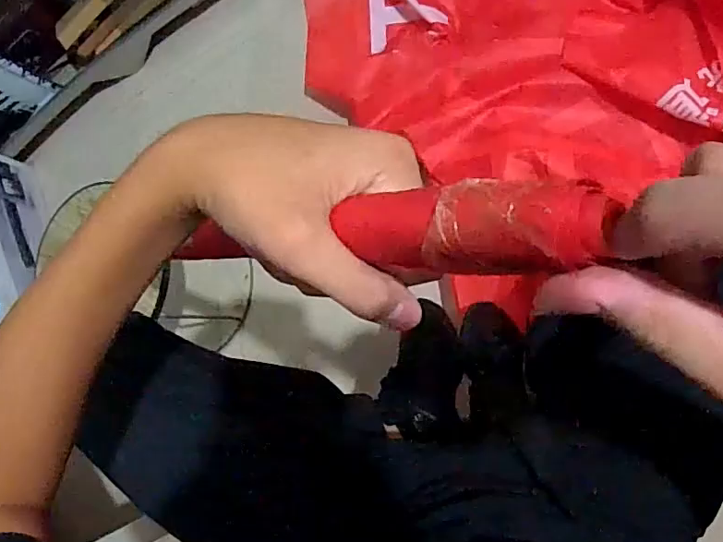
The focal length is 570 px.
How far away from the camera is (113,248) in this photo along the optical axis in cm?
22.6

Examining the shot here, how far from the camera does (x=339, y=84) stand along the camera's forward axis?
107.1cm

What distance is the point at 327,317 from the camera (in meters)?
0.96

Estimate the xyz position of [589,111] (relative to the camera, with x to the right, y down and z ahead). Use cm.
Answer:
(36.8, -27.3, 86.2)

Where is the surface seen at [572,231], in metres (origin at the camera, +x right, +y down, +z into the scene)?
(0.051, -0.010, 0.131)

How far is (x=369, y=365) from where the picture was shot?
40.26 inches

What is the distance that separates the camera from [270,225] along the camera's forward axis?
199 millimetres

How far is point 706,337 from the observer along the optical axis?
128 mm

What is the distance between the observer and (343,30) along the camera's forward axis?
1114 millimetres

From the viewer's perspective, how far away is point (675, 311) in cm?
12.8

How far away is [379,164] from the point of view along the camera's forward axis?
215mm
